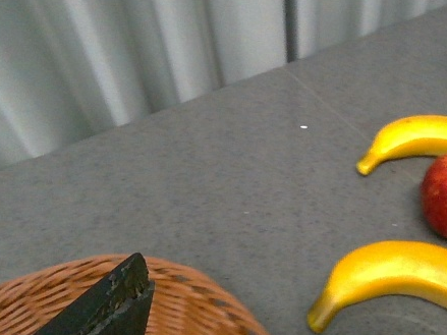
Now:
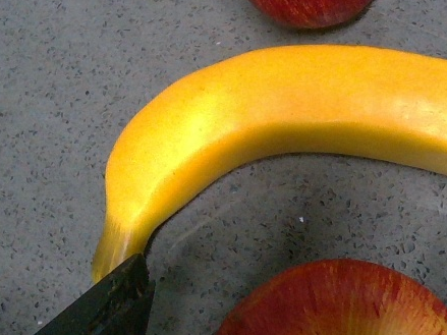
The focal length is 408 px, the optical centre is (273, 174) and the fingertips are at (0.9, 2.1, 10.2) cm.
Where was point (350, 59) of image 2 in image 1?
out of view
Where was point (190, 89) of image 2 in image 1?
[390, 248]
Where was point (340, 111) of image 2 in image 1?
out of view
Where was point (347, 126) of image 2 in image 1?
out of view
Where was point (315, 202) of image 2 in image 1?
[428, 329]
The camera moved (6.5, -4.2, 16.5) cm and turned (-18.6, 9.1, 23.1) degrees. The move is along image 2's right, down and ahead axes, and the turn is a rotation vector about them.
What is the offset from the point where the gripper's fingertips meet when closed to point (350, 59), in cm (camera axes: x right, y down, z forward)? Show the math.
Same point in image 1: out of view, so can't triangulate
Depth ≈ 14.2 cm
Right of the camera = (x - centre x) · depth / focal length = (350 - 273) · 14.2 / 408 = 2.7 cm
Down from the camera = (y - centre y) · depth / focal length = (59 - 174) · 14.2 / 408 = -4.0 cm
Offset = (right, down, depth) - fingertips = (2.7, -4.0, 14.2) - (0.9, 2.1, 10.2) = (1.8, -6.1, 4.0) cm
Between the fingers? no
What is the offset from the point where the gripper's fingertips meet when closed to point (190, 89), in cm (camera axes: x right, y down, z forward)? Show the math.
Same point in image 1: (390, 248)
Lens distortion: small
With the camera's turn undone = (390, 248) rotated by (18.6, -9.1, -23.1) degrees = (317, 79)
Disparity in x = 317 - 190 = 127 px
Pixels from centre = 317 - 273 = 44 px
Depth = (focal length · move right - pixels from centre · move ahead) / disparity = (408 · 6.5 - 44 · 16.5) / 127 = (2652 - 726) / 127 = 1926 / 127 = 15.2 cm
Right of the camera = (x - centre x) · depth / focal length = (190 - 273) · 15.2 / 408 = -3.1 cm
Down from the camera = (y - centre y) · depth / focal length = (89 - 174) · 15.2 / 408 = -3.2 cm
Offset = (right, down, depth) - fingertips = (-3.1, -3.2, 15.2) - (0.9, 2.1, 10.2) = (-4.0, -5.3, 5.0) cm
Between the fingers? no
